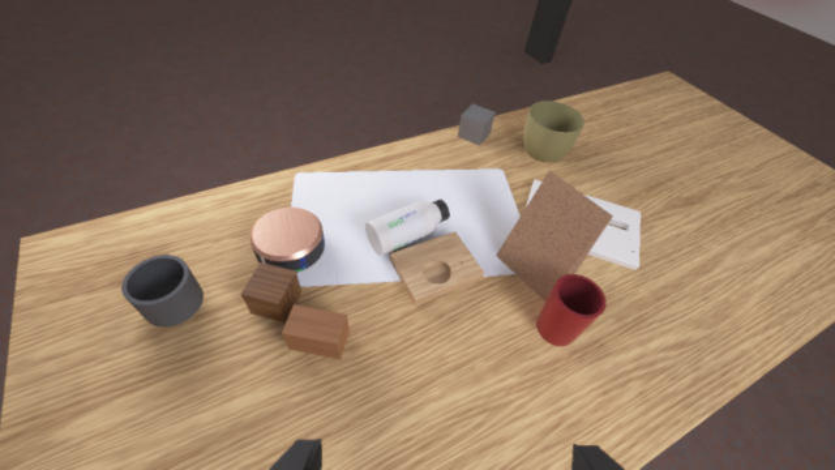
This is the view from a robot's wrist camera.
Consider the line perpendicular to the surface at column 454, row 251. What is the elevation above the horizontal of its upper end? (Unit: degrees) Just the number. 90
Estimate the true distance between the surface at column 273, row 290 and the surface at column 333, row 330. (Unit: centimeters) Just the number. 8.0
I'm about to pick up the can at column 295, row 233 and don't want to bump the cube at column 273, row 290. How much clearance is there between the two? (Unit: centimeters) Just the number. 1.2
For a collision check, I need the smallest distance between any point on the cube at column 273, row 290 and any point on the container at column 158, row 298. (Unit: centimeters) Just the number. 5.7
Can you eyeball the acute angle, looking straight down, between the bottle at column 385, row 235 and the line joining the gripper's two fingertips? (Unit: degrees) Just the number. 34
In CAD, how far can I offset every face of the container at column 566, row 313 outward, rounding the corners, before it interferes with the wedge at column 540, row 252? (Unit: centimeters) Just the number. 1.2
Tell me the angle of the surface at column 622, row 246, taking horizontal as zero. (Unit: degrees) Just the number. 0
